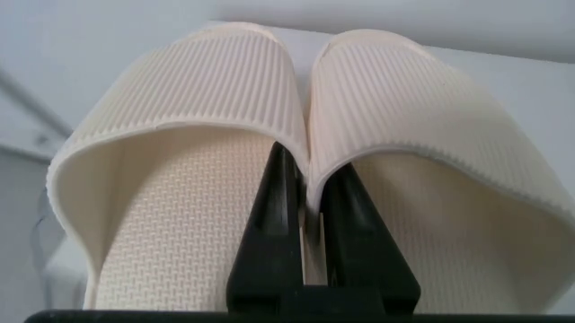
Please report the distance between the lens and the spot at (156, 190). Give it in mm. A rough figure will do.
211
